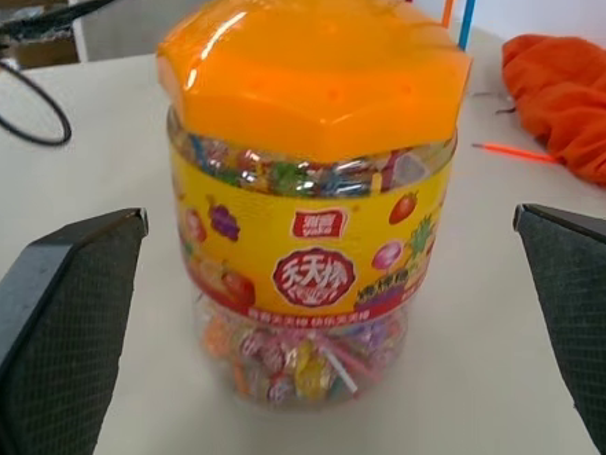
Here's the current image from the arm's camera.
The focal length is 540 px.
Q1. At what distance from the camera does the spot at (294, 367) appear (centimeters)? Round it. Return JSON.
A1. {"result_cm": 29}

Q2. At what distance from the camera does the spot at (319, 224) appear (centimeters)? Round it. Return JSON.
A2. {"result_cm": 23}

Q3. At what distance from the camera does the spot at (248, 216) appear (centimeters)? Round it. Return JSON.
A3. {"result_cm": 23}

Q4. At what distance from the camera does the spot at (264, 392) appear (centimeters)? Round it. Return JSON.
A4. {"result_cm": 31}

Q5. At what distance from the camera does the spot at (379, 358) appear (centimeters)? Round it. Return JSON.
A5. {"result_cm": 31}

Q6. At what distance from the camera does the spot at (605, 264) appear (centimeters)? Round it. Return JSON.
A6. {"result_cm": 7}

